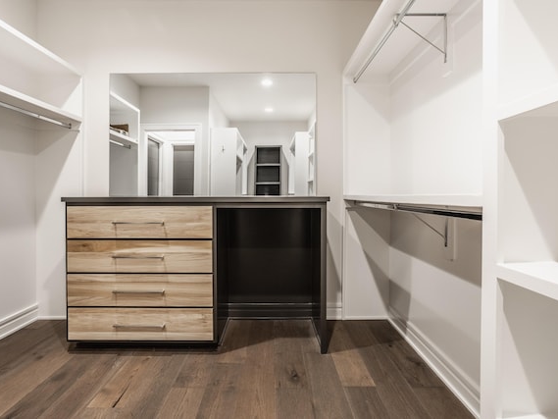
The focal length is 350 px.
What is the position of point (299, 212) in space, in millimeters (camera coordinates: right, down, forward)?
(137, 20, 2337)

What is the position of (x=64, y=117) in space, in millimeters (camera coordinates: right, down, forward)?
(-1317, -565, 2115)

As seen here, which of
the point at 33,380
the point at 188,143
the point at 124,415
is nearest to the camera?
the point at 124,415

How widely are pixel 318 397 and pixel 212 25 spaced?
2239 mm

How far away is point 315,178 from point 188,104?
3.14 ft

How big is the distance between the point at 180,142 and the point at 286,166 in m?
0.71

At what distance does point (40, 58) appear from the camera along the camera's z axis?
6.52 feet

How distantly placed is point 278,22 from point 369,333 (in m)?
2.05

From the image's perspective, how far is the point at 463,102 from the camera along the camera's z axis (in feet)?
4.73

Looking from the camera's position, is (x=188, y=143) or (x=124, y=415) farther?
(x=188, y=143)

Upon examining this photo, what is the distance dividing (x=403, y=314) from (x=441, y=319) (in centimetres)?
47

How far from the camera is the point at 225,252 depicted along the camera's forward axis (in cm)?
223

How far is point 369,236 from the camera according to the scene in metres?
2.33

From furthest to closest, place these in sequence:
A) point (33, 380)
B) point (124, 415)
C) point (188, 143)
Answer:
point (188, 143) > point (33, 380) > point (124, 415)

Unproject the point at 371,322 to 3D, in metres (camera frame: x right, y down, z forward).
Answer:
(0.60, 0.74, 2.29)

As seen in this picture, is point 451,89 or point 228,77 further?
point 228,77

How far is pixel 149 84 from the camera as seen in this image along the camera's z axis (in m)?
2.28

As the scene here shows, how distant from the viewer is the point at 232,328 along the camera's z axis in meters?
2.18

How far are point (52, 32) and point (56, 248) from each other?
1424mm

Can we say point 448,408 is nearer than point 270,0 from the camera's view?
Yes

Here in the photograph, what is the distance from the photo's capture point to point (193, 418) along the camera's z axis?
1273 mm

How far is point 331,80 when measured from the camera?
7.57ft

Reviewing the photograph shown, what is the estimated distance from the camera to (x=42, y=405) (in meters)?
1.34
